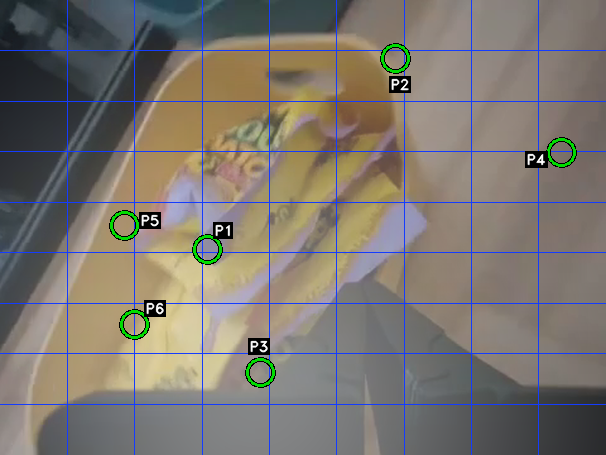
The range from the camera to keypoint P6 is 16.6 centimetres.
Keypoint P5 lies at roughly 15.8 centimetres from the camera.
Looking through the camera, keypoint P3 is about 12.3 centimetres away.
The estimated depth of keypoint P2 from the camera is 17.9 centimetres.
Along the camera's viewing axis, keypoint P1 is 12.8 centimetres out.
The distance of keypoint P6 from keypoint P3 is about 7.0 centimetres.
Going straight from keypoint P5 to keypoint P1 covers 5.0 centimetres.
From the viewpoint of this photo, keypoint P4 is 13.0 centimetres away.
